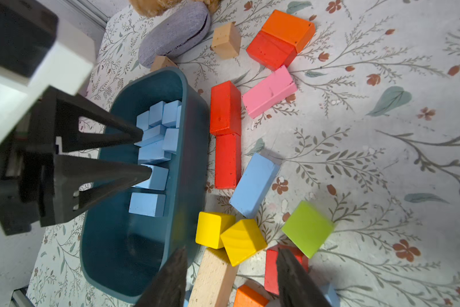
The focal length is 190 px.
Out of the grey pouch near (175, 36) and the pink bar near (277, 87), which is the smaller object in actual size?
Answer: The pink bar
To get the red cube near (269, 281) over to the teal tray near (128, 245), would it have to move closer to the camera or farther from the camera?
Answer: Farther
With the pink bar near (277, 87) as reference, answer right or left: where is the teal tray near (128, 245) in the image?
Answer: Left
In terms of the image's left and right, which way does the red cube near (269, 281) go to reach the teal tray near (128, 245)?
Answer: Left
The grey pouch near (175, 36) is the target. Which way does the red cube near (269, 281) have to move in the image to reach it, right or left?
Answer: Left
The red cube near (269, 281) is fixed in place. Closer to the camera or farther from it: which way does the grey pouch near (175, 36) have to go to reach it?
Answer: Closer
